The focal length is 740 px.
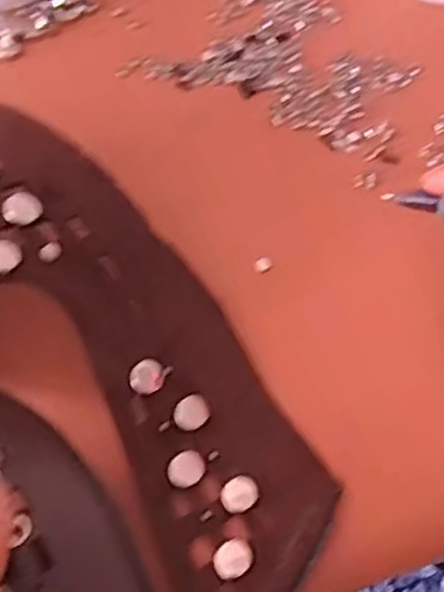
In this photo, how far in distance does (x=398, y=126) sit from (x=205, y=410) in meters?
0.183

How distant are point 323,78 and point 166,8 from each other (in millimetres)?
96

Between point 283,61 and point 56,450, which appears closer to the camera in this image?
point 56,450

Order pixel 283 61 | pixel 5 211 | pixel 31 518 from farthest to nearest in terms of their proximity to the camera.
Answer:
pixel 283 61 > pixel 5 211 > pixel 31 518

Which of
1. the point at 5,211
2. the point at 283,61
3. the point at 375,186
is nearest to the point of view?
the point at 5,211

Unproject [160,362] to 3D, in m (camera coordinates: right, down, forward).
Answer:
(-0.023, 0.025, 0.276)

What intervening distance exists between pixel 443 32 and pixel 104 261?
24.4 centimetres

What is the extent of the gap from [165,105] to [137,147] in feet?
0.102

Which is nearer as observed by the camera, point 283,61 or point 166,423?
point 166,423

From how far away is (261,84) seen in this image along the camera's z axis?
376 millimetres

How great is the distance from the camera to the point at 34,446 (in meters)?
0.250

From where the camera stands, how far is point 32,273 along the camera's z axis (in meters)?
0.262

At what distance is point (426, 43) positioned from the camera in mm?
395

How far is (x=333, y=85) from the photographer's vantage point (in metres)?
0.376

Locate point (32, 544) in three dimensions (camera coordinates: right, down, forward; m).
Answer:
(-0.057, 0.075, 0.229)

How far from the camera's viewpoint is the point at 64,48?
38.3 cm

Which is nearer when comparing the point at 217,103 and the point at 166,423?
the point at 166,423

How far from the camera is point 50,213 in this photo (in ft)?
0.907

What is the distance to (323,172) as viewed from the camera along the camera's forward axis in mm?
350

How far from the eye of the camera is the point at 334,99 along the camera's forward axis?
372mm

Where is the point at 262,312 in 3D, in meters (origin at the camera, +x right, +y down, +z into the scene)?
(0.018, 0.007, 0.314)

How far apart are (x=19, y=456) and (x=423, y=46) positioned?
0.295 meters

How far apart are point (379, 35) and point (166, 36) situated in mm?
115
